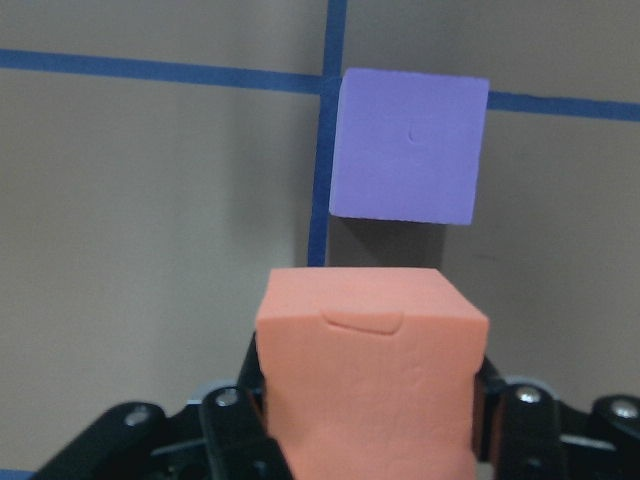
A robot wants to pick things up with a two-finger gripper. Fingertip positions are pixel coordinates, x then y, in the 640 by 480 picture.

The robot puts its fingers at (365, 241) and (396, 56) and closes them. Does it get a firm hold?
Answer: Yes

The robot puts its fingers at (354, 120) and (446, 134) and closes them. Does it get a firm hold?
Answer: No

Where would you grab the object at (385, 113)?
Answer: [[312, 144], [482, 160]]

